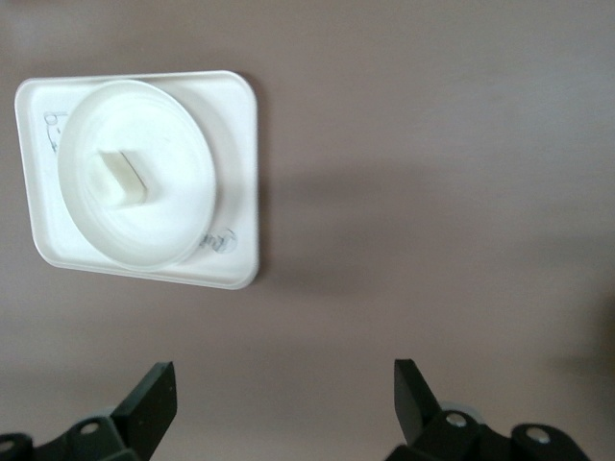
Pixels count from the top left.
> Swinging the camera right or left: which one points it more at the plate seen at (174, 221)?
left
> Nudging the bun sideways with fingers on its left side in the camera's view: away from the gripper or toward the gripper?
toward the gripper
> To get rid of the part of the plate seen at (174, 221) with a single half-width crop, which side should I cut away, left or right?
left
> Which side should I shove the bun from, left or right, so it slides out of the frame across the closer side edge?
right
